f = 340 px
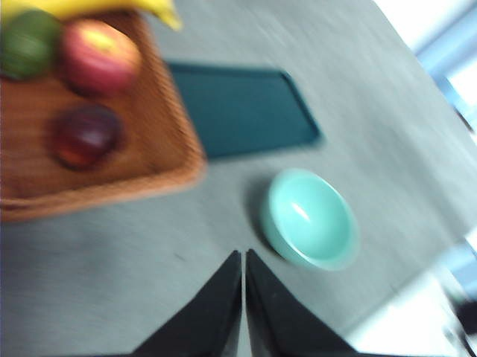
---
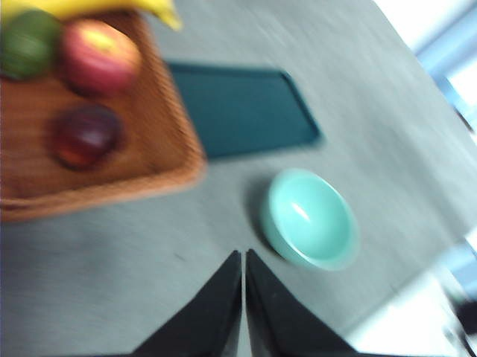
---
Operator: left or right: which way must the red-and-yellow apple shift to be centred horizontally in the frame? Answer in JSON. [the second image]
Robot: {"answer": "right"}
